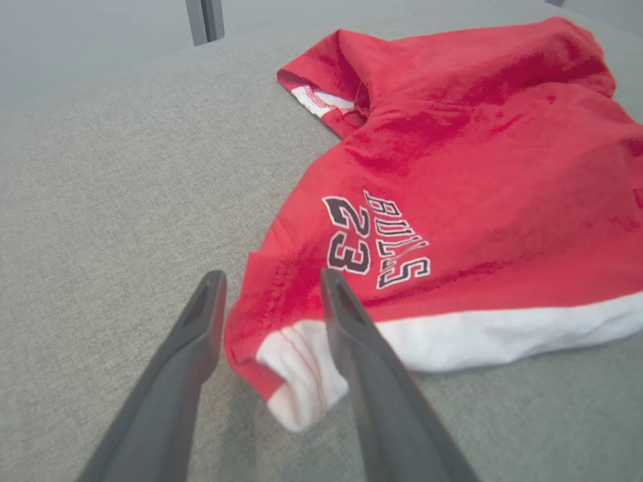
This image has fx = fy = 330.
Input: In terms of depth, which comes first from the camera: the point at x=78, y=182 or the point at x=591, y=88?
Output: The point at x=78, y=182
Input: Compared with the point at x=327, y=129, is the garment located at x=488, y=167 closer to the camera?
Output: Yep
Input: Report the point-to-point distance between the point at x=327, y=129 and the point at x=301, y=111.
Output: 1.2 inches
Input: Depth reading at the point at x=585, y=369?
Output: 6.9 inches
